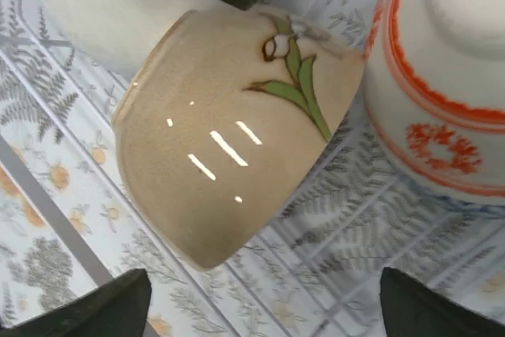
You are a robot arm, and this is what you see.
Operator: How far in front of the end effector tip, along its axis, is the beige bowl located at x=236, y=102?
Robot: 3.9 cm
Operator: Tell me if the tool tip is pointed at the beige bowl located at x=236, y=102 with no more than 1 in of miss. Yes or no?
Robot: no
